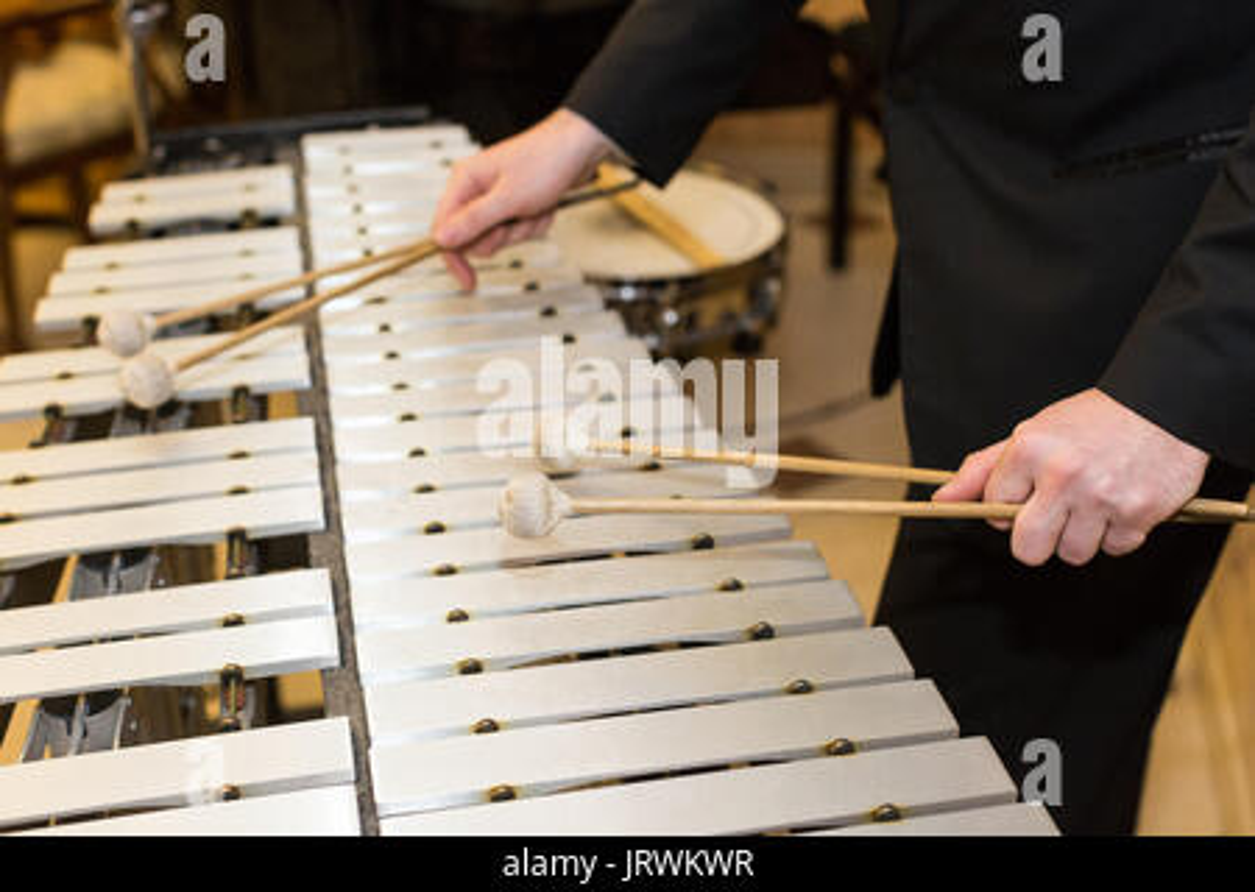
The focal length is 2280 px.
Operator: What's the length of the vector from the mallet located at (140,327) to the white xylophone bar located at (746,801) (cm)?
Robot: Around 60 cm.
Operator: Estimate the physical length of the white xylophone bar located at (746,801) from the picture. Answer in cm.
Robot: Around 31 cm.
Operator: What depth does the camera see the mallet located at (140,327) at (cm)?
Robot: Around 151 cm.
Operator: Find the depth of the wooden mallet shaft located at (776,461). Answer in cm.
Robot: Around 125 cm.
